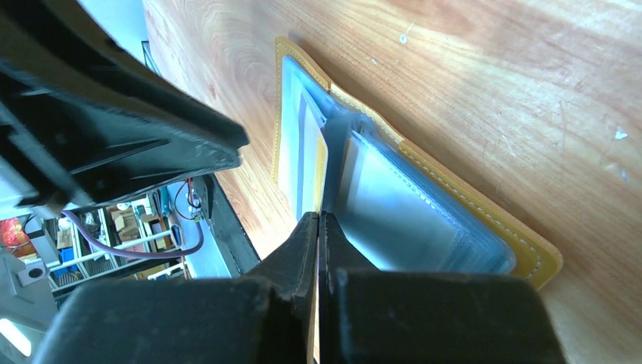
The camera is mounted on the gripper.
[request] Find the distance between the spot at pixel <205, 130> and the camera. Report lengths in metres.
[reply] approx. 0.176 m
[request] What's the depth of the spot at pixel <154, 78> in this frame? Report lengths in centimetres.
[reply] approx. 16.7 cm
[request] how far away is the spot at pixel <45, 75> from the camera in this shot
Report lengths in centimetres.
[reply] approx. 12.8 cm
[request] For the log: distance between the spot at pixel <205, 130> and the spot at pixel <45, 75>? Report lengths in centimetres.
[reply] approx. 6.9 cm
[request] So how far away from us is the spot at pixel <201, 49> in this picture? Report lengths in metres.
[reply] approx. 0.318 m
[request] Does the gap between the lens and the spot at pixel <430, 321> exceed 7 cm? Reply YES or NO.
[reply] NO
